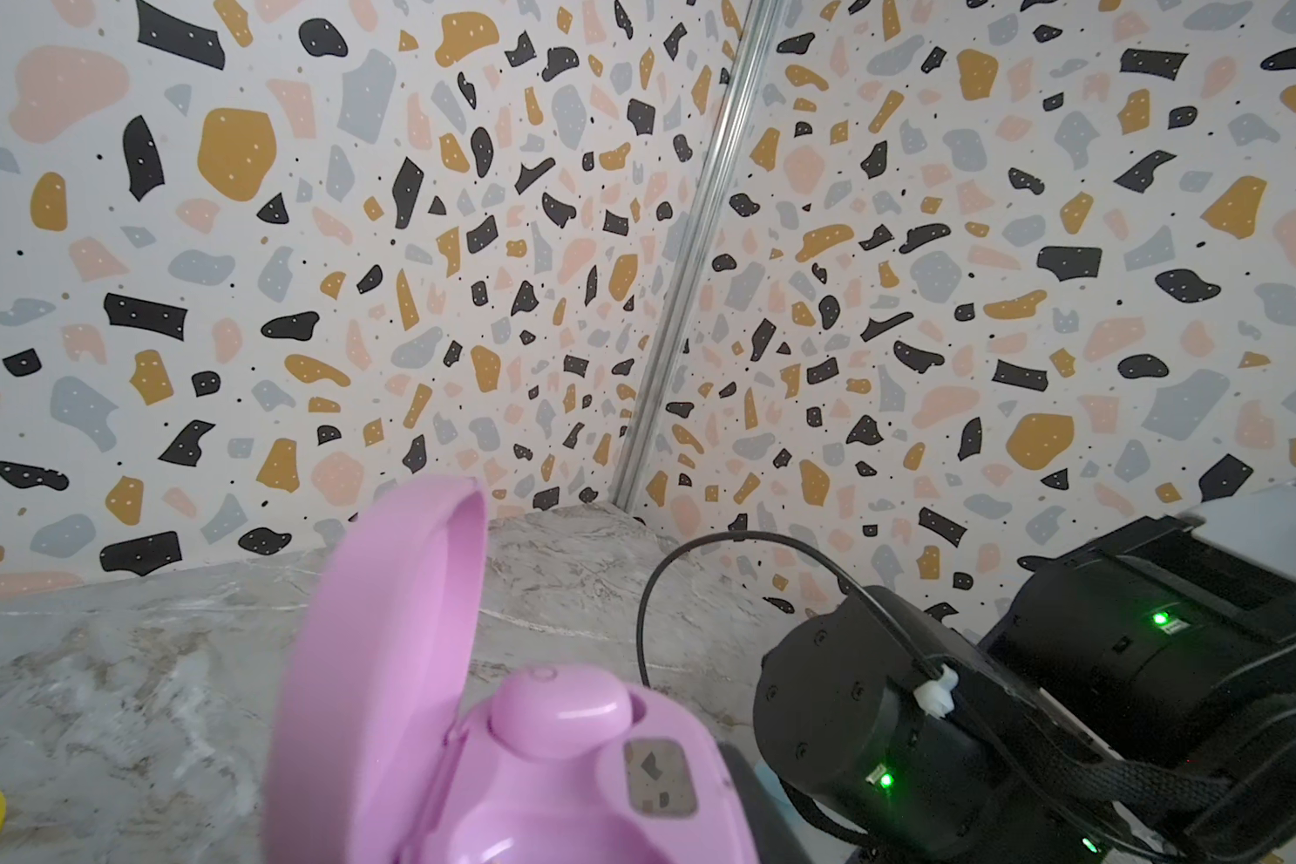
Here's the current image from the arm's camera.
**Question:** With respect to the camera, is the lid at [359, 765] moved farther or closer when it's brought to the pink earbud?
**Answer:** farther

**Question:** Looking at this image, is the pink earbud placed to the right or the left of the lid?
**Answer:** right

